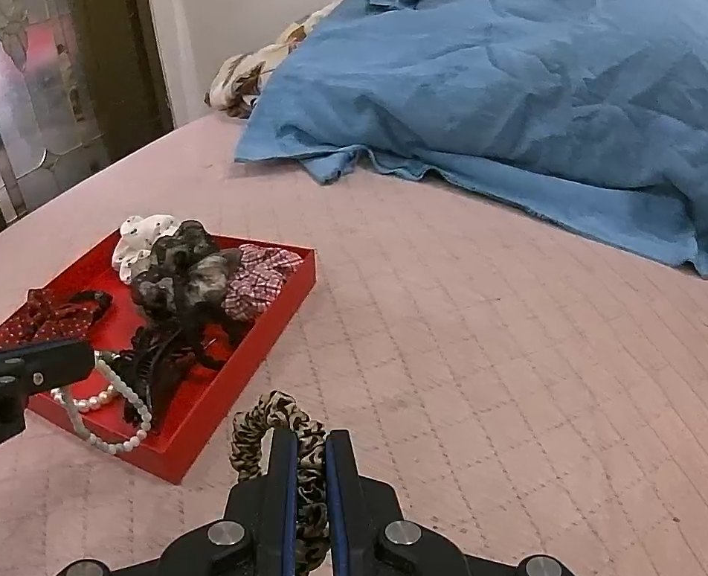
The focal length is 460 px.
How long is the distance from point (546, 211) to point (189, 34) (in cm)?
114.8

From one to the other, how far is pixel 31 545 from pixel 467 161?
0.64m

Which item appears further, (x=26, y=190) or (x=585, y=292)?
(x=26, y=190)

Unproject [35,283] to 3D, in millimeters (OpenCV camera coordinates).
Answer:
(-377, -13, 451)

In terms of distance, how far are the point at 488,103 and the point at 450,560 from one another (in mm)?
580

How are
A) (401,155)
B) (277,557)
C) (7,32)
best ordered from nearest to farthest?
(277,557)
(401,155)
(7,32)

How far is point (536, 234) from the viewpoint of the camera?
1.641ft

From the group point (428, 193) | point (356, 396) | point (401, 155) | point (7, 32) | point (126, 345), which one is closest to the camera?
point (356, 396)

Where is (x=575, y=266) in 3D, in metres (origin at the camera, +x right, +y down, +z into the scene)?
(0.237, -0.027, 0.448)

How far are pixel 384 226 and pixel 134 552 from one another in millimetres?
411

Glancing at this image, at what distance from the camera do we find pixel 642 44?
1.410 ft

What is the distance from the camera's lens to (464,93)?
56.1cm

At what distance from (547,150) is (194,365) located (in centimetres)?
48.9

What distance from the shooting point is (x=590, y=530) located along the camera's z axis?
22.2 centimetres

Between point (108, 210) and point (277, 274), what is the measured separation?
39.0 cm

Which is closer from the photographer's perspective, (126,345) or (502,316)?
(126,345)

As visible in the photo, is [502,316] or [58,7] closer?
[502,316]

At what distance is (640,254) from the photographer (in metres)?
0.46

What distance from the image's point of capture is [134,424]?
0.26 meters

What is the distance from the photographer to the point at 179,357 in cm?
31.2

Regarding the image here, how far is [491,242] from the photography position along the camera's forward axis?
484mm

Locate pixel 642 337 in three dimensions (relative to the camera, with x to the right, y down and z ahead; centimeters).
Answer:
(26.5, 3.9, 35.6)

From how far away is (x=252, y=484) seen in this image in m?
0.09
